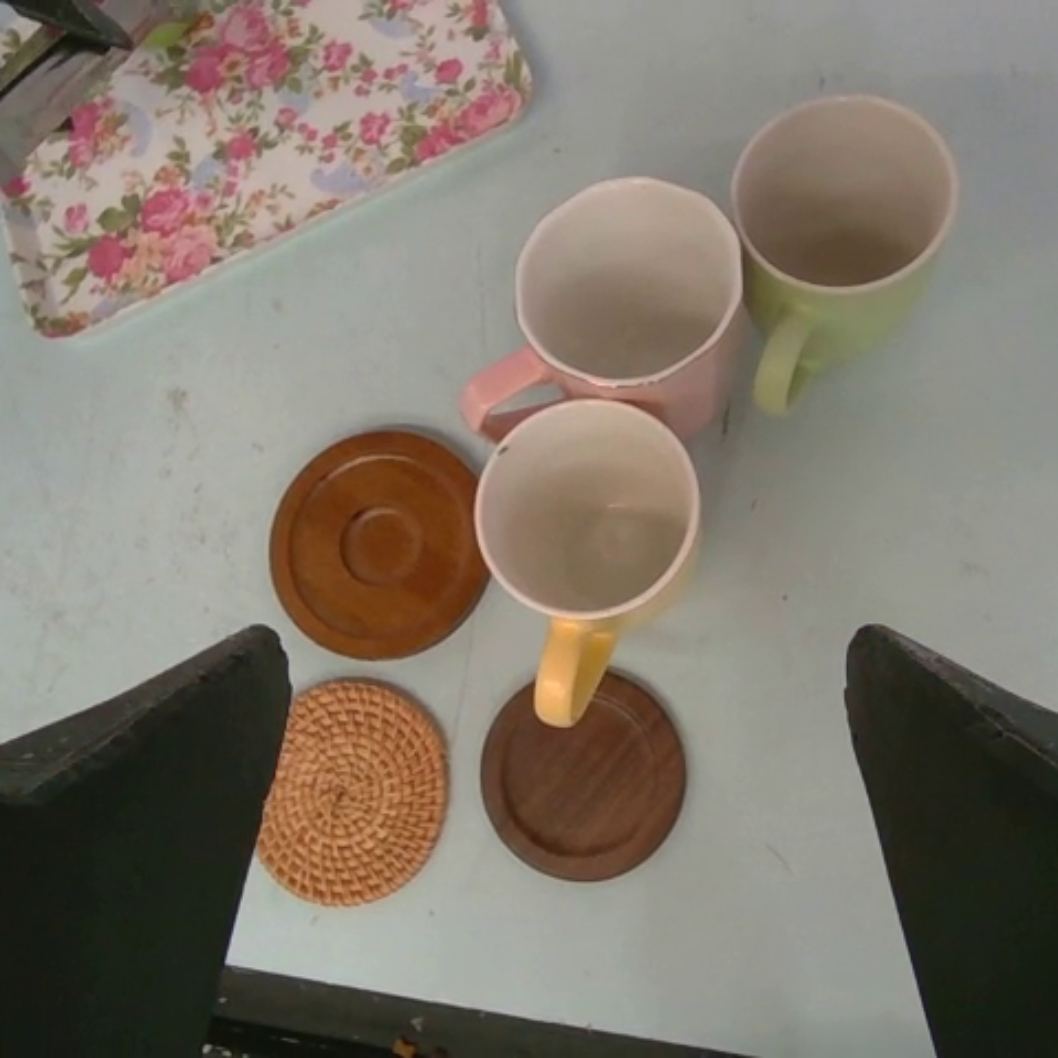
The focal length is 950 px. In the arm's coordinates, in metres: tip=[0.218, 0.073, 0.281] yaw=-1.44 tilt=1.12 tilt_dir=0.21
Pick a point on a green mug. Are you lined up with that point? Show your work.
Green mug: pixel (847, 181)
Going straight down, the gripper lands at: (682, 711)
Offset right in the picture ≈ 0.079 m
Offset up in the picture ≈ 0.204 m
Picture right, in the arm's axes = (cos(yaw), sin(yaw)) = (cos(-1.44), sin(-1.44)) = (0.130, -0.991)
Picture up, in the arm's axes = (-sin(yaw), cos(yaw)) = (0.991, 0.130)
Move = offset right × picture right + offset up × picture up = 0.079 × (0.130, -0.991) + 0.204 × (0.991, 0.130) = (0.212, -0.052) m
Target = tip + move = (0.218, 0.073) + (0.212, -0.052) = (0.430, 0.021) m
Length of the move = √(0.212² + (-0.052)²) = 0.218 m
Lined up (within 0.02 m)? 0.218 ≥ 0.02, so no
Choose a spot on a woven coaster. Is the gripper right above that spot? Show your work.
Woven coaster: pixel (360, 783)
Going straight down, the gripper lands at: (682, 711)
Offset right in the picture ≈ -0.145 m
Offset up in the picture ≈ -0.029 m
Picture right, in the arm's axes = (cos(yaw), sin(yaw)) = (cos(-1.44), sin(-1.44)) = (0.130, -0.991)
Picture up, in the arm's axes = (-sin(yaw), cos(yaw)) = (0.991, 0.130)
Move = offset right × picture right + offset up × picture up = -0.145 × (0.130, -0.991) + (-0.029) × (0.991, 0.130) = (-0.048, 0.140) m
Target = tip + move = (0.218, 0.073) + (-0.048, 0.140) = (0.170, 0.213) m
Length of the move = √((-0.048)² + 0.140²) = 0.148 m
Lined up (within 0.02 m)? 0.148 ≥ 0.02, so no
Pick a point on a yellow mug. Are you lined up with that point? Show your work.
Yellow mug: pixel (587, 508)
Going straight down, the gripper lands at: (682, 711)
Offset right in the picture ≈ -0.037 m
Offset up in the picture ≈ 0.089 m
Picture right, in the arm's axes = (cos(yaw), sin(yaw)) = (cos(-1.44), sin(-1.44)) = (0.130, -0.991)
Picture up, in the arm's axes = (-sin(yaw), cos(yaw)) = (0.991, 0.130)
Move = offset right × picture right + offset up × picture up = -0.037 × (0.130, -0.991) + 0.089 × (0.991, 0.130) = (0.083, 0.048) m
Target = tip + move = (0.218, 0.073) + (0.083, 0.048) = (0.301, 0.121) m
Length of the move = √(0.083² + 0.048²) = 0.096 m
Lined up (within 0.02 m)? 0.096 ≥ 0.02, so no
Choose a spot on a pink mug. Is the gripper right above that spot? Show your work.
Pink mug: pixel (631, 281)
Going straight down, the gripper lands at: (682, 711)
Offset right in the picture ≈ -0.009 m
Offset up in the picture ≈ 0.169 m
Picture right, in the arm's axes = (cos(yaw), sin(yaw)) = (cos(-1.44), sin(-1.44)) = (0.130, -0.991)
Picture up, in the arm's axes = (-sin(yaw), cos(yaw)) = (0.991, 0.130)
Move = offset right × picture right + offset up × picture up = -0.009 × (0.130, -0.991) + 0.169 × (0.991, 0.130) = (0.166, 0.031) m
Target = tip + move = (0.218, 0.073) + (0.166, 0.031) = (0.384, 0.104) m
Length of the move = √(0.166² + 0.031²) = 0.169 m
Lined up (within 0.02 m)? 0.169 ≥ 0.02, so no
